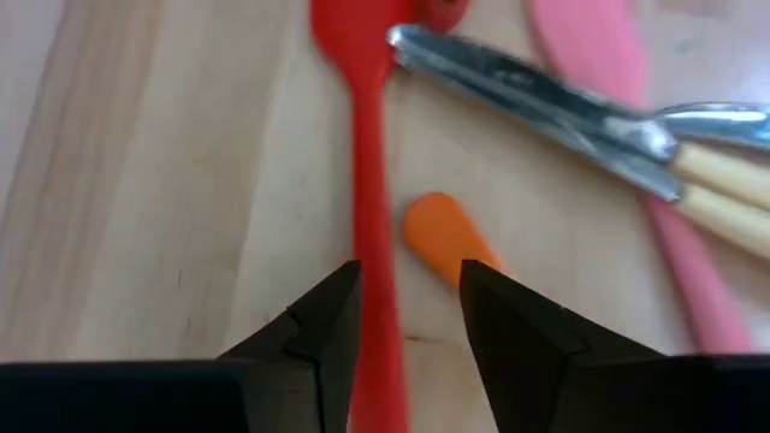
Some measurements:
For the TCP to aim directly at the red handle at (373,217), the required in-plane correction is 1.3 centimetres left and 1.1 centimetres up.
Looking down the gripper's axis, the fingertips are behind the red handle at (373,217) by 2.1 centimetres.
